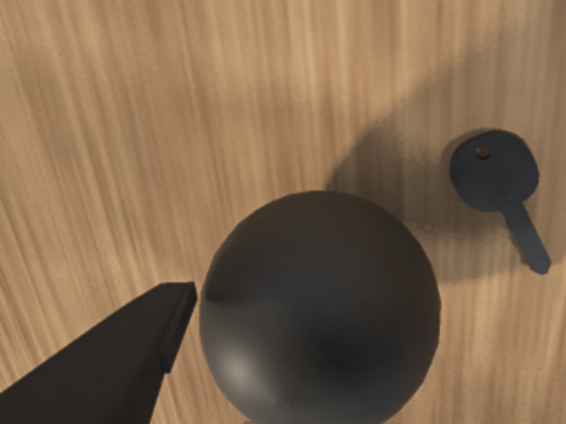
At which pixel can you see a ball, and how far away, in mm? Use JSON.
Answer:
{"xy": [320, 315], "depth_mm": 106}

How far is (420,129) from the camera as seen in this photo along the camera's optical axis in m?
0.136

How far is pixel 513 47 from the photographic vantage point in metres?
0.118

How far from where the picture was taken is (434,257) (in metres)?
0.154

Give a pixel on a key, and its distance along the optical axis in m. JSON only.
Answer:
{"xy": [502, 186], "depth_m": 0.133}

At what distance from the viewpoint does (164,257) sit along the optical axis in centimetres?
18.9

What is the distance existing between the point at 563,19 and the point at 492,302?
0.086 m

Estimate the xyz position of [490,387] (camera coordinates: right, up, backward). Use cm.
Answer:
(7.1, -5.9, -17.1)

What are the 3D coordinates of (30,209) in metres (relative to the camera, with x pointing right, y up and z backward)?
(-0.092, 0.002, -0.199)

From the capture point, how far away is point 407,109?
13.4 centimetres

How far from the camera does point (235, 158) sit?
0.523 feet

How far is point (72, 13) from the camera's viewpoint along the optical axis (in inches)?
6.04

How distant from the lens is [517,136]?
0.126m
